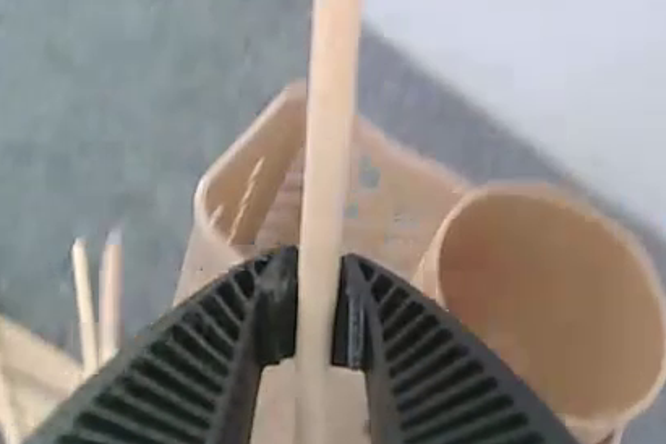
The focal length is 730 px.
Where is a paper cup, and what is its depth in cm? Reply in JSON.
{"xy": [550, 282], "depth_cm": 26.0}
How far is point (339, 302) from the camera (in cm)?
12.1
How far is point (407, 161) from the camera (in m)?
0.269
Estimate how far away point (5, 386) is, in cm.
30.6
